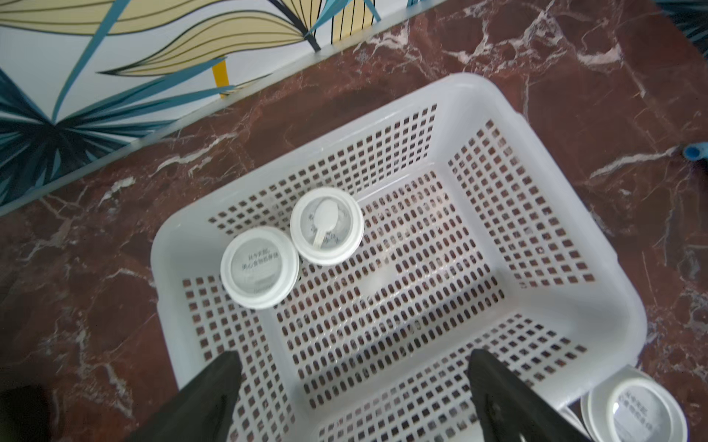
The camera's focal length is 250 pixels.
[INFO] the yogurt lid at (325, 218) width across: 6.9 centimetres
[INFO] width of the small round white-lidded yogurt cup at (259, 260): 7.0 centimetres
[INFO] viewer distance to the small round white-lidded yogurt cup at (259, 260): 23.3 centimetres
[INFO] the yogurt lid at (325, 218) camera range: 24.1 centimetres
